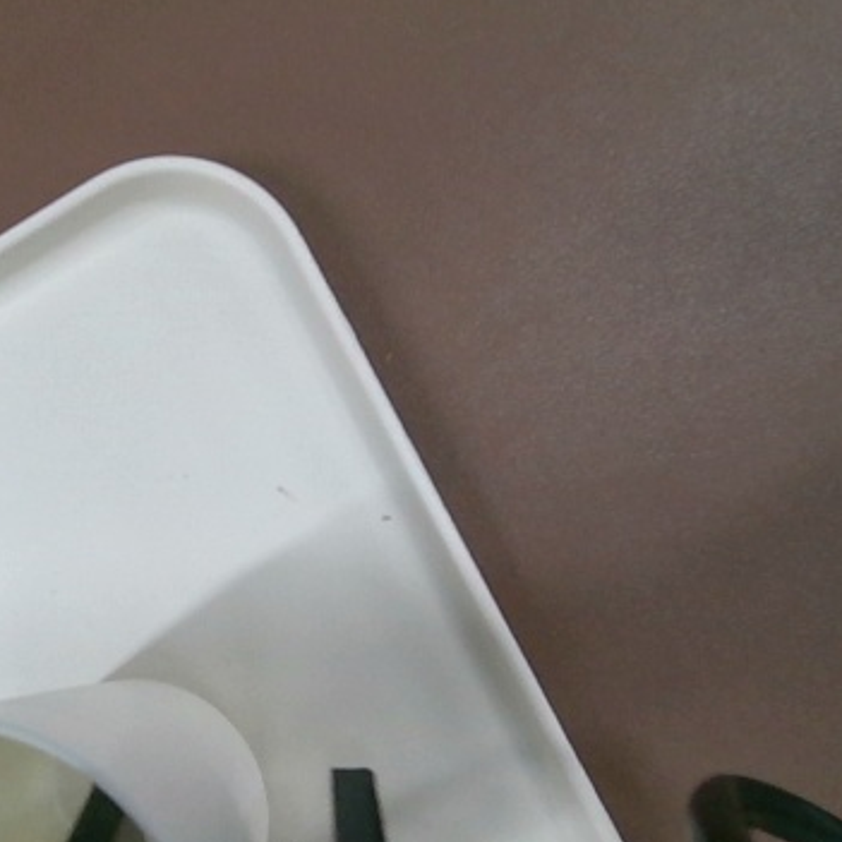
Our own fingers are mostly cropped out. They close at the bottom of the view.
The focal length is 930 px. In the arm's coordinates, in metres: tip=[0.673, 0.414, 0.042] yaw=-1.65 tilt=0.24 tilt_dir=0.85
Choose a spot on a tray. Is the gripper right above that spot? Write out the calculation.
Tray: pixel (113, 452)
Spot straight below the gripper: (232, 816)
Offset right in the picture ≈ -0.037 m
Offset up in the picture ≈ 0.067 m
Picture right, in the arm's axes = (cos(yaw), sin(yaw)) = (cos(-1.65), sin(-1.65)) = (-0.079, -0.997)
Picture up, in the arm's axes = (-sin(yaw), cos(yaw)) = (0.997, -0.079)
Move = offset right · picture right + offset up · picture up = -0.037 · (-0.079, -0.997) + 0.067 · (0.997, -0.079) = (0.070, 0.032) m
New position = tip + move = (0.673, 0.414) + (0.070, 0.032) = (0.743, 0.446) m
Distance to move = √(0.070² + 0.032²) = 0.077 m
Lined up (within 0.02 m)? 0.077 ≥ 0.02, so no
